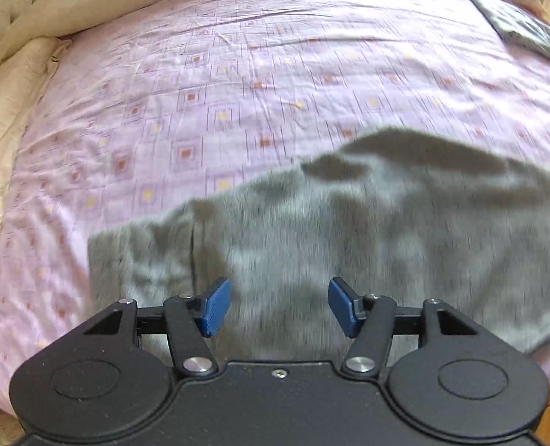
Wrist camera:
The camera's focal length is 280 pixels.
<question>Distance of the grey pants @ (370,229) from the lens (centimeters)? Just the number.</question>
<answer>20.6</answer>
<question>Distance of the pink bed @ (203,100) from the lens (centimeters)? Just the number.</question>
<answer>30.0</answer>
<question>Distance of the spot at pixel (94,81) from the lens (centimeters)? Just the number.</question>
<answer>36.9</answer>
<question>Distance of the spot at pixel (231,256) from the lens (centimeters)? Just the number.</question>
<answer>20.0</answer>
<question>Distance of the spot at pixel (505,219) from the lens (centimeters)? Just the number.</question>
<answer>20.1</answer>
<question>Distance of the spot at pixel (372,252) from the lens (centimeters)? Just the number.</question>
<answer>20.2</answer>
